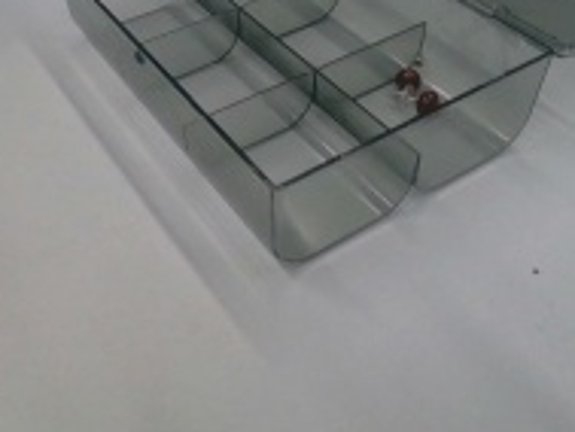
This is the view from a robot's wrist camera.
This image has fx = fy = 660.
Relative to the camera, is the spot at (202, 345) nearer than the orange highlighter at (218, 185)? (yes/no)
I can't see the orange highlighter here.

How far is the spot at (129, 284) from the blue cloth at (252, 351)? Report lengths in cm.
No blue cloth in view, so I can't say.

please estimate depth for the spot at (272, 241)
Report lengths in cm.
21.8 centimetres

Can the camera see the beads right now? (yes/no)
yes

